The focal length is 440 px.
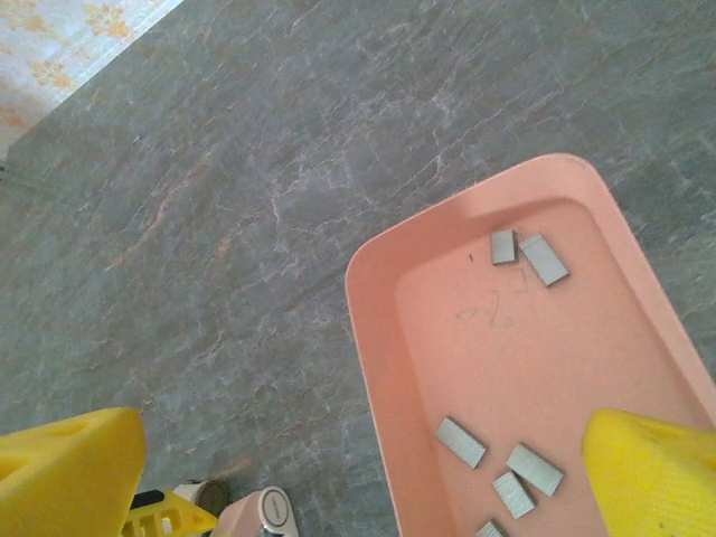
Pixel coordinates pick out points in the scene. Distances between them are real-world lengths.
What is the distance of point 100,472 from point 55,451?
1.2 cm

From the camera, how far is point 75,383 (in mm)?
444

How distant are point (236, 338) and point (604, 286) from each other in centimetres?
25.0

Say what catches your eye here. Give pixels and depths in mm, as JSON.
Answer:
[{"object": "stapler", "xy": [262, 515], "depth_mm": 253}, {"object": "tray", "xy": [369, 336], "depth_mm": 230}]

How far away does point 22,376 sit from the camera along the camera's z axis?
50.9cm

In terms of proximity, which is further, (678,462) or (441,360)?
(441,360)

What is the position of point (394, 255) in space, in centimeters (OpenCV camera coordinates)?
(1.8, -0.5, 24.5)

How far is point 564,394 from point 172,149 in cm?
42.0

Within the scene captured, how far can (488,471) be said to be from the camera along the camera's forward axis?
0.214 meters

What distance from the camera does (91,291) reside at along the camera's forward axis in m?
0.470

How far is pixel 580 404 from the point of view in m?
0.200

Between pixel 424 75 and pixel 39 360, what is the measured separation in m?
0.516

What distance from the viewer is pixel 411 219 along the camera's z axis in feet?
0.730

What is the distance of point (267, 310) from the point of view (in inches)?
12.70

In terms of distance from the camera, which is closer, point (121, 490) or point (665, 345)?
point (121, 490)

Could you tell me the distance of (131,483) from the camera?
90mm

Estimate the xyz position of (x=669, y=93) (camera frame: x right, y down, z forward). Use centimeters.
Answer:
(15.1, -8.4, 21.3)

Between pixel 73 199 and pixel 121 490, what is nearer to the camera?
pixel 121 490
